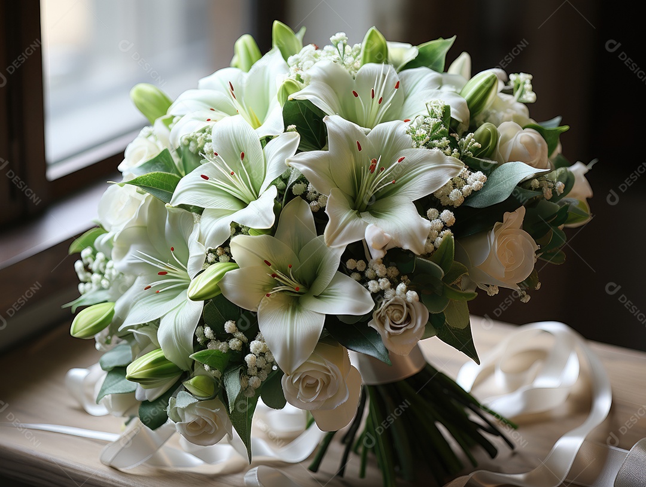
Estimate depth: the white rose @ 325,387. In centimeters, please.
=> About 73.3 cm
How distant is the white rose @ 325,387 from the white petal @ 289,329, in centimeters?
=> About 5.3 cm
How far away does the bridal bouquet @ 322,243 sit from the point where this was shot, in centimeters?
=> About 73.8 cm
Looking at this photo, what's the depth of the white petal @ 289,329, in centimeters?
=> About 71.7 cm
Work out how far the green leaf @ 500,184 is from the camera's viewpoint. In centimeters, please.
=> About 75.0 cm
Quick one: depth of the point at 429,299, in centimeters?
=> About 74.4 cm
Tell me how far it is between the bridal bouquet @ 322,243 and the green leaf @ 500,184. In centimeters, please.
=> About 14.2 cm
Please compute the straight-line distance between the point at 128,285 and the white lily @ 375,181. In centimeters, please.
=> About 23.6 cm
